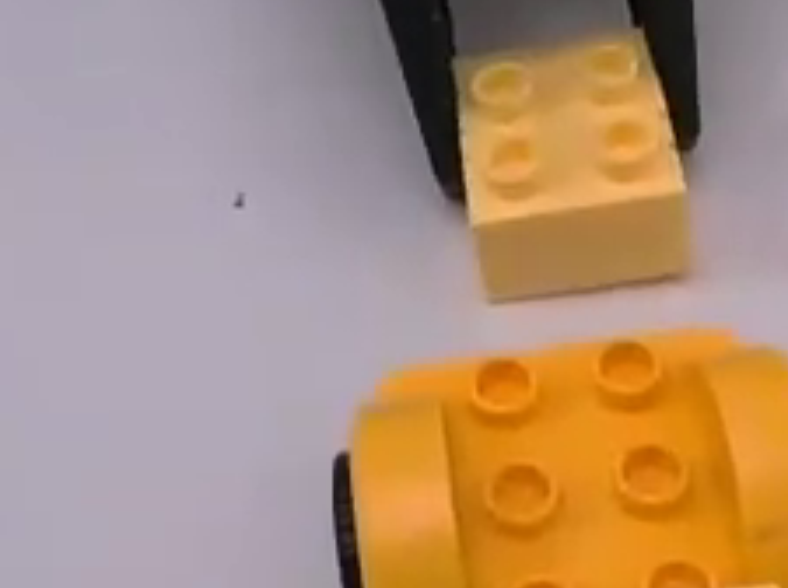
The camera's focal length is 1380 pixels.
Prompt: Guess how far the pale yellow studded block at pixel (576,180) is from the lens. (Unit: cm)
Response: 20.5

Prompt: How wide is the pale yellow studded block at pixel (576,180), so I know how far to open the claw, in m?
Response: 0.031

